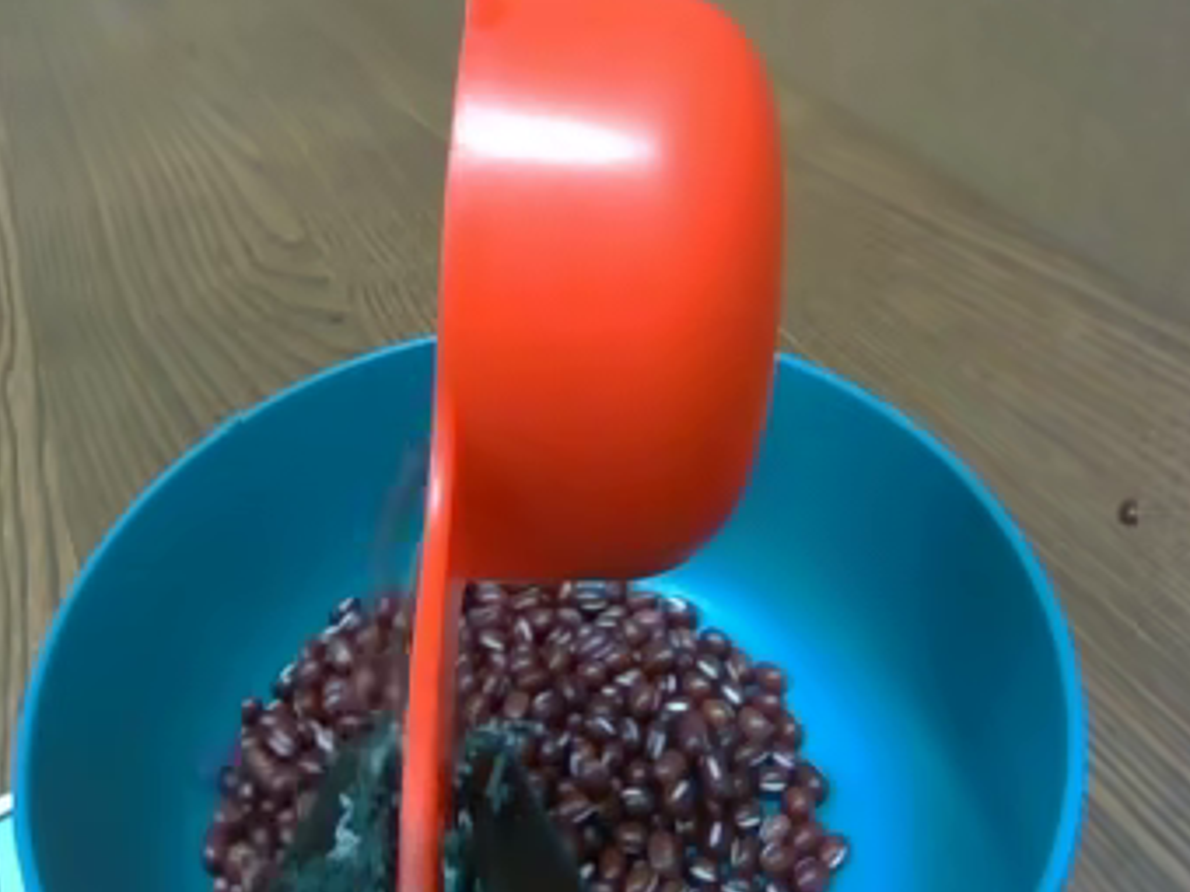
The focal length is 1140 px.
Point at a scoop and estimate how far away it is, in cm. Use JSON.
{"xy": [610, 285], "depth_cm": 8.8}
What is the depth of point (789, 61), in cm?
56.0
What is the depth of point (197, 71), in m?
0.668
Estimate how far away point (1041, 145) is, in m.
0.423
